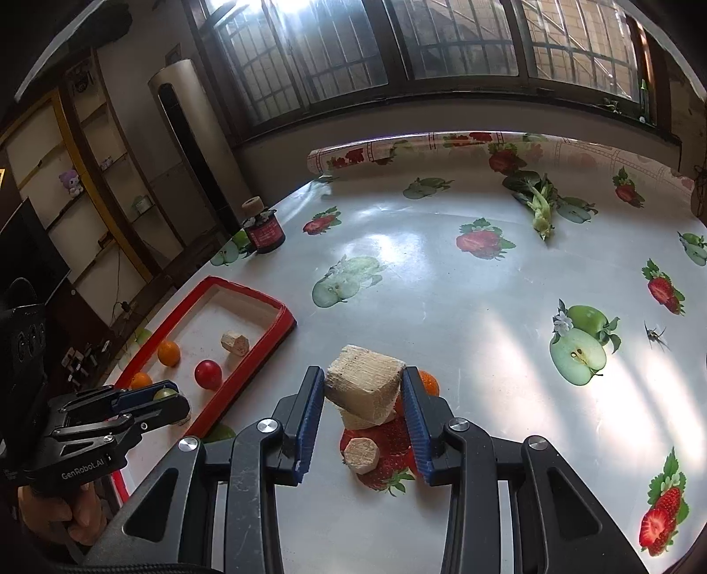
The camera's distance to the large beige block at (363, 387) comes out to 11.3 cm.
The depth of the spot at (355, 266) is 34.0 cm.
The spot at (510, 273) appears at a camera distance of 26.1 cm.
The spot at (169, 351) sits 29.2 cm from the camera.
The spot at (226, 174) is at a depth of 165.2 cm.
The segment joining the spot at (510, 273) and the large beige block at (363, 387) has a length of 22.9 cm.
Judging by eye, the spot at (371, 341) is 25.3 cm from the camera.
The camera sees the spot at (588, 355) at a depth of 17.2 cm.
